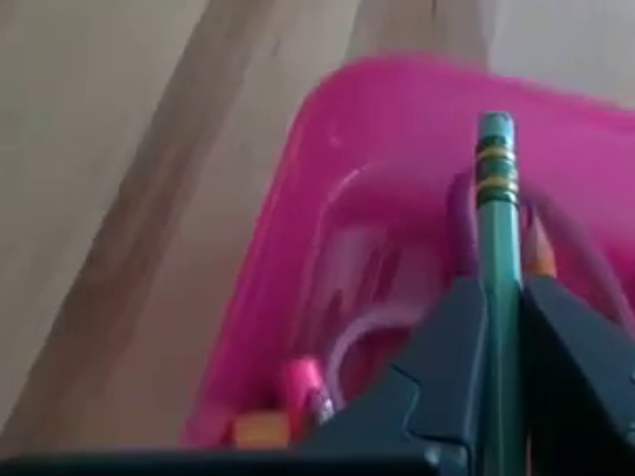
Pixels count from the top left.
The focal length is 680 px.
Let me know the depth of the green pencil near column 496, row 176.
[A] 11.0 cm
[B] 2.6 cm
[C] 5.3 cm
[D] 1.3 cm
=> [A] 11.0 cm
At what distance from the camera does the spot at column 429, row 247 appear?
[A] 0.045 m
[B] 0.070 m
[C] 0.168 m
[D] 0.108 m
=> [C] 0.168 m
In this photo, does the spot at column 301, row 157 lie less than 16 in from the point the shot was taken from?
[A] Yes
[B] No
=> [A] Yes
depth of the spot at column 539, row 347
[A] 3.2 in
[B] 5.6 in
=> [A] 3.2 in
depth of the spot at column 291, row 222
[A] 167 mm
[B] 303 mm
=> [A] 167 mm
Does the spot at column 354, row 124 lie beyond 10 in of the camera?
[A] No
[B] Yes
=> [A] No
